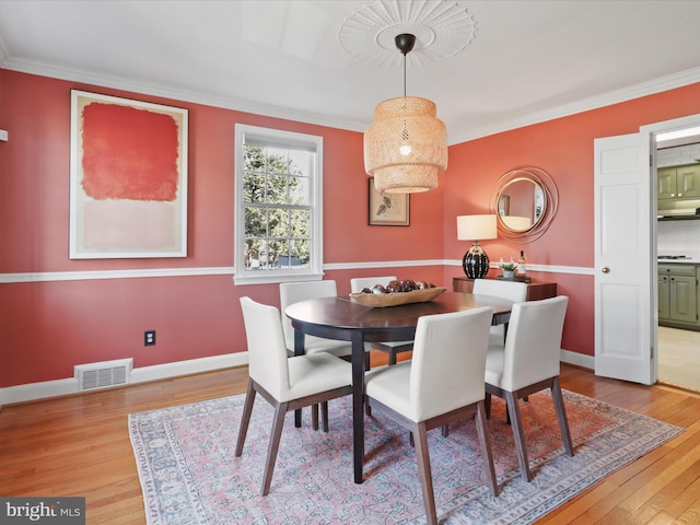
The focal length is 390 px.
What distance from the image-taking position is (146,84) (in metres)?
3.27

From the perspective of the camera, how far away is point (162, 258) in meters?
3.41

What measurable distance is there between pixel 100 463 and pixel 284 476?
1036mm

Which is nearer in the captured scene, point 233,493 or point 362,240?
point 233,493

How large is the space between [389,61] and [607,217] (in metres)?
2.33

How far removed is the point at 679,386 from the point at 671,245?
3275 mm

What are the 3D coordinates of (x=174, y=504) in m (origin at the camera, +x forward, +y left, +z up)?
(1.78, 0.79, -1.10)

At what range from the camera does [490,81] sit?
3.24 metres

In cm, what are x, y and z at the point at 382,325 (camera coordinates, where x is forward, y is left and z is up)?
(191, -16, -31)

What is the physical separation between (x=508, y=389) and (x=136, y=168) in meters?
3.19

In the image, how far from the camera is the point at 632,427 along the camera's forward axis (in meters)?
2.52

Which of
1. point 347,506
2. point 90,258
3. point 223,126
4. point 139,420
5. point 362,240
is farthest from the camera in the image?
point 362,240

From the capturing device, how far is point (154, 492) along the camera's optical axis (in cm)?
186

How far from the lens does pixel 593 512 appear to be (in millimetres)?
1734

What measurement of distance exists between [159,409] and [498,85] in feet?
12.2

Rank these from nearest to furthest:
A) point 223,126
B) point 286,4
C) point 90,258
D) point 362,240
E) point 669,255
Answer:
1. point 286,4
2. point 90,258
3. point 223,126
4. point 362,240
5. point 669,255

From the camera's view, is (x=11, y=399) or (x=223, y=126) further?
(x=223, y=126)

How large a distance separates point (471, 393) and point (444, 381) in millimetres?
222

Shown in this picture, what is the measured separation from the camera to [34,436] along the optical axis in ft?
7.89

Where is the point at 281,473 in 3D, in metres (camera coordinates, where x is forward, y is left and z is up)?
(2.03, 0.35, -1.09)

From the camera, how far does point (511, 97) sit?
11.9 ft

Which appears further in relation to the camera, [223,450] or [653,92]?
[653,92]

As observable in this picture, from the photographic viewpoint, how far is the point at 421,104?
2318 mm
